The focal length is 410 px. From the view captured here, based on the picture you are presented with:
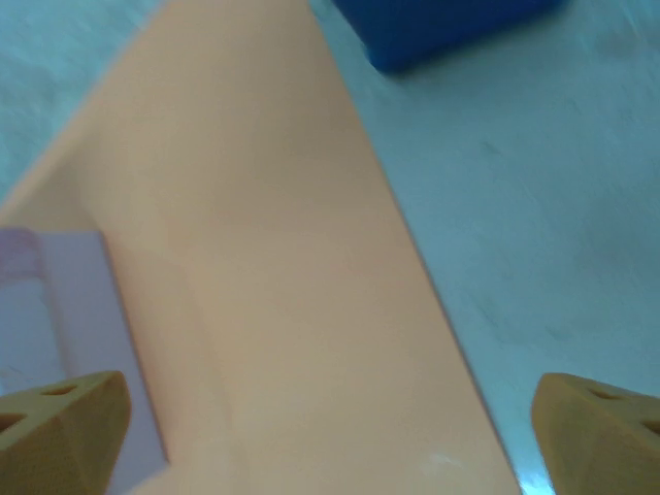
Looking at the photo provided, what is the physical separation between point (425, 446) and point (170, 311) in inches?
5.77

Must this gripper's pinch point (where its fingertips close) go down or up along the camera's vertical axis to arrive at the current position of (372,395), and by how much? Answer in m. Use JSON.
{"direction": "down", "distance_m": 0.026}

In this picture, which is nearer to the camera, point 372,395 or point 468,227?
point 468,227

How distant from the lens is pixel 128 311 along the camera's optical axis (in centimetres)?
24.2

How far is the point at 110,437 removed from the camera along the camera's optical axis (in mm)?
86

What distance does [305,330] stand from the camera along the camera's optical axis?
176 millimetres

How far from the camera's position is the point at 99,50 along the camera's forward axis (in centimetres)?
23.9

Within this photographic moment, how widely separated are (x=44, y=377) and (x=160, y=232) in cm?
8.9

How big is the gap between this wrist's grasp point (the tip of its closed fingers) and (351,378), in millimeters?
76

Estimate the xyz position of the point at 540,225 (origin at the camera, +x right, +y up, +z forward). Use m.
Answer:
(0.067, 0.006, 0.127)

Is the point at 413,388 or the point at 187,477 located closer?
the point at 413,388

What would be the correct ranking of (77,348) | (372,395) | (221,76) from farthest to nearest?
(77,348)
(221,76)
(372,395)

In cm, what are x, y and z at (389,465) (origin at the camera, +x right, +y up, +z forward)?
(2.5, -8.8, 16.0)

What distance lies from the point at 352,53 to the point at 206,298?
0.134m

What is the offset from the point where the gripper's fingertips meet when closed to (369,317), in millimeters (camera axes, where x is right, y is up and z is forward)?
(16, 6, 66)

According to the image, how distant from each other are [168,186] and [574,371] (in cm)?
19.8

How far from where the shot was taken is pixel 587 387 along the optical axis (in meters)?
0.083

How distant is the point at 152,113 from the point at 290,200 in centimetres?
10.3

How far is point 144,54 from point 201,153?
70 mm

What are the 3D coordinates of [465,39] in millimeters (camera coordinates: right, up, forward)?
(43, 64, 126)

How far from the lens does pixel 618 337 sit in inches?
4.67

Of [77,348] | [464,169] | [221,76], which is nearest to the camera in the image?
[464,169]

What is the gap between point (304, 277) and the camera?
6.88 inches

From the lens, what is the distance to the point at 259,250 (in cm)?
18.6

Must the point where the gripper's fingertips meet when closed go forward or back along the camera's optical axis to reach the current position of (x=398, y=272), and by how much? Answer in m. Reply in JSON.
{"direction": "forward", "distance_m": 0.059}

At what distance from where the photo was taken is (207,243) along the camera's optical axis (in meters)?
0.204
